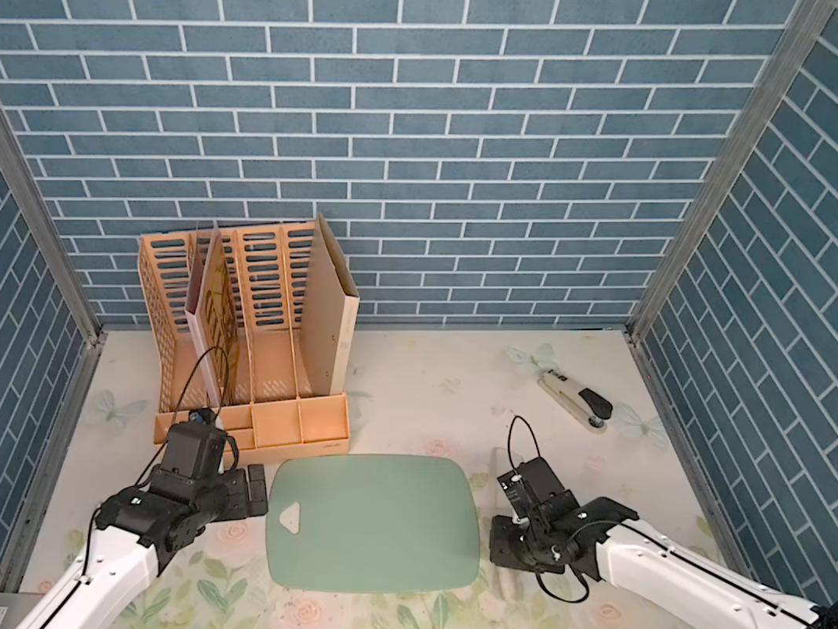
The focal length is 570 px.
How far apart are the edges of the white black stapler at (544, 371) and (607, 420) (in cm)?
14.7
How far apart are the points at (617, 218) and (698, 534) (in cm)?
57.3
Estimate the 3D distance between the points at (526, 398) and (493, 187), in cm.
40.5
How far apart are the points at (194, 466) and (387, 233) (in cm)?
63.9
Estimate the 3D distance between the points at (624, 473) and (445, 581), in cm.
40.2
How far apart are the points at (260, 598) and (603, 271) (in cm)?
90.7
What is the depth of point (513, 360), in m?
1.19
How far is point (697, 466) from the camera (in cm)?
108.1
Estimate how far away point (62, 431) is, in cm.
111.6
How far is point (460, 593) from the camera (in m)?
0.87
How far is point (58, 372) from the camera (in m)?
1.15
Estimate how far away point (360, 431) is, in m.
1.07
